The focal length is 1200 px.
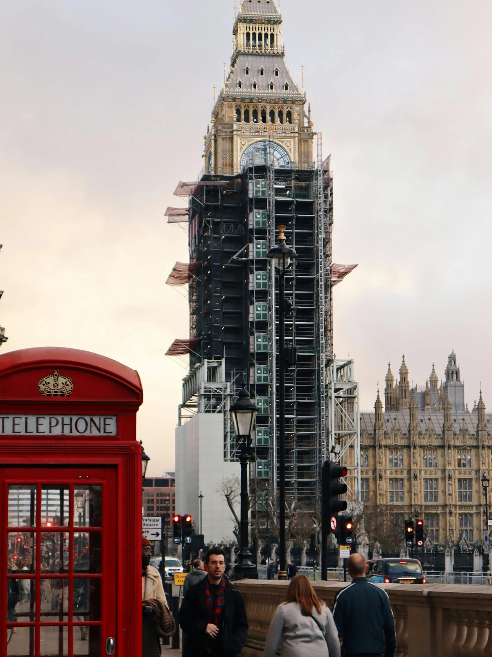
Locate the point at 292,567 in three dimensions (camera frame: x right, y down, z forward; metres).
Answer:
(1.09, 5.65, 28.10)

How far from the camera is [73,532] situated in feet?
22.8

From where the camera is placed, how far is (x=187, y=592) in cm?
1073

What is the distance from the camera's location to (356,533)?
7424 cm

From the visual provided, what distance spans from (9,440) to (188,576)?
731 cm

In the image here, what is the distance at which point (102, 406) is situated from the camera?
726cm

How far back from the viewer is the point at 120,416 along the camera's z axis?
7.29 m

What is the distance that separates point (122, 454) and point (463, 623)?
3.80 metres

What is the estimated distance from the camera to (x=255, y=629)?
16.4m

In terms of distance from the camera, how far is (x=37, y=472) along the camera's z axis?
7012 millimetres

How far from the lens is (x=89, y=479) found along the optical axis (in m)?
7.06

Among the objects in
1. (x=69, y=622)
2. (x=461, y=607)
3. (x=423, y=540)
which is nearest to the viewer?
(x=69, y=622)

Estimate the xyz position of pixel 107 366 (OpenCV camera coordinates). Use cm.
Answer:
(-85, 23, 734)

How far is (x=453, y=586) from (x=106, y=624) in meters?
4.38

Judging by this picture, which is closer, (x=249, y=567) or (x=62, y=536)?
(x=62, y=536)

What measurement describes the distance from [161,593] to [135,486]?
361cm

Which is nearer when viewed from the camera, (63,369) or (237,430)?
(63,369)

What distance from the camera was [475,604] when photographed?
9.18 m

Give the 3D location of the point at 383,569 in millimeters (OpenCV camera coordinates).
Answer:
(4426, 7768, 38243)

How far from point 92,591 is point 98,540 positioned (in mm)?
305

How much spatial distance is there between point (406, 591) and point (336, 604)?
902 millimetres

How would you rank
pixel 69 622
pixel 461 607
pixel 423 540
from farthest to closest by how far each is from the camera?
pixel 423 540 → pixel 461 607 → pixel 69 622

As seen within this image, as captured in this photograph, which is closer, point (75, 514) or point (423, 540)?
point (75, 514)
